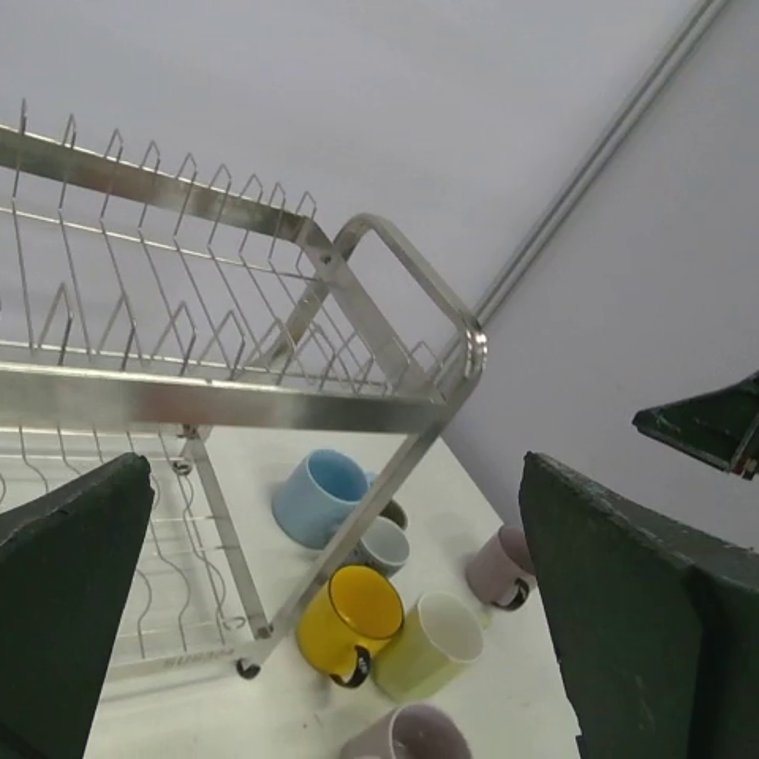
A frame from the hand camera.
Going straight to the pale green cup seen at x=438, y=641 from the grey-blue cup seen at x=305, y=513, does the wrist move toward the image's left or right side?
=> Right
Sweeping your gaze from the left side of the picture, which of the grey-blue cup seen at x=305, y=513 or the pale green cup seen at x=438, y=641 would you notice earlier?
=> The grey-blue cup
